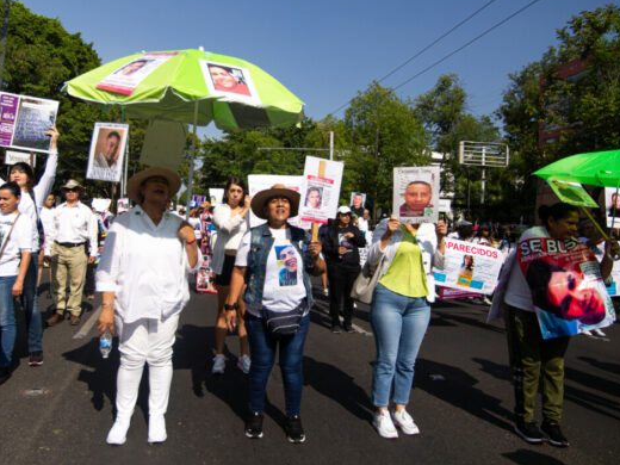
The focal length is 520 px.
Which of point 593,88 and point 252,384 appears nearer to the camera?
point 252,384

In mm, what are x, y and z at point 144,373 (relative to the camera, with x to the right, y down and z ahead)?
(-1705, 1457, 5234)

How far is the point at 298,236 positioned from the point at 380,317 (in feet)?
2.98

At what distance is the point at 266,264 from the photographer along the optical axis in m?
3.85

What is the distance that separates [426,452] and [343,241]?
4.71 m

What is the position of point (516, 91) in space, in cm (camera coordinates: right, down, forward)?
(1569, -1077, 4028)

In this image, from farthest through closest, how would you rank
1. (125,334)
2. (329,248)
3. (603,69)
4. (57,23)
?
(57,23), (603,69), (329,248), (125,334)

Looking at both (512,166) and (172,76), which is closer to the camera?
(172,76)

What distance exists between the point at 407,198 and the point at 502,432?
205 centimetres

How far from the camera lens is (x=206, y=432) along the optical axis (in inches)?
153

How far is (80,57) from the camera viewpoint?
34560 millimetres

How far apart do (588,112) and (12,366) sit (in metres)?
18.5

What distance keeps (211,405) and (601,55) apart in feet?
61.0

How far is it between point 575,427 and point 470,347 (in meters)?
2.92

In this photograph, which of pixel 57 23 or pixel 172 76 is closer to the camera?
pixel 172 76

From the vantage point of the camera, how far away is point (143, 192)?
12.4 feet

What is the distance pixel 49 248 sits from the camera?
7621 mm

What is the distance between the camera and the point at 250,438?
383 cm

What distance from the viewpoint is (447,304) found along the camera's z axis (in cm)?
1185

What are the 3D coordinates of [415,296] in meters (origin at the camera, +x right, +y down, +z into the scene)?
(0.82, 0.50, 4.08)

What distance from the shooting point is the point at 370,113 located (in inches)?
1144

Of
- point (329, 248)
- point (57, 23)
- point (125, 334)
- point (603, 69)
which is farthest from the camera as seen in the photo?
point (57, 23)

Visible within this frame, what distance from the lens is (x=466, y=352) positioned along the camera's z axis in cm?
712
